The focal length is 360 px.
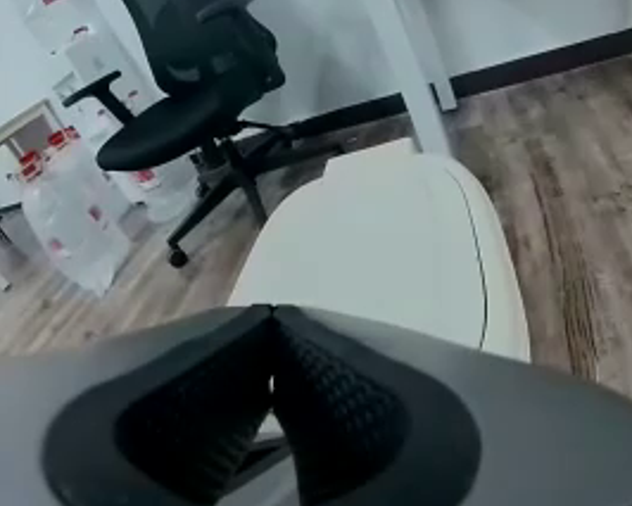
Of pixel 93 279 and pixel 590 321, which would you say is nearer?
pixel 590 321

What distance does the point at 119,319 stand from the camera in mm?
1106

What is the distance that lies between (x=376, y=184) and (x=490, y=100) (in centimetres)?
96.0

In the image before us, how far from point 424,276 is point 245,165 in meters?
0.960

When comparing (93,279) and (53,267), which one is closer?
(93,279)

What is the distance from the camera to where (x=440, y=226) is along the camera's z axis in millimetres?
276

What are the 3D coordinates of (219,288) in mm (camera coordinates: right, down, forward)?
(-266, 107, 1016)

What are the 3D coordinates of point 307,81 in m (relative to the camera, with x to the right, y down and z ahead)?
(-0.024, -0.640, 1.250)

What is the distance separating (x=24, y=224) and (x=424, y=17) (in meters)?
3.389

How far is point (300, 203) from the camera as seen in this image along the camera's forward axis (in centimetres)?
38.3

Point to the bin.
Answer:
(388, 241)

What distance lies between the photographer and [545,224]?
695 mm

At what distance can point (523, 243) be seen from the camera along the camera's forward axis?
697 mm

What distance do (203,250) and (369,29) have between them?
3.071ft

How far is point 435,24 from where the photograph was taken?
96.5 centimetres

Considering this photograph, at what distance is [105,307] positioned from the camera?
118.0 centimetres

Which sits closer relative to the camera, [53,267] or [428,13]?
[428,13]

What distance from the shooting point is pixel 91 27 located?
3.980 ft
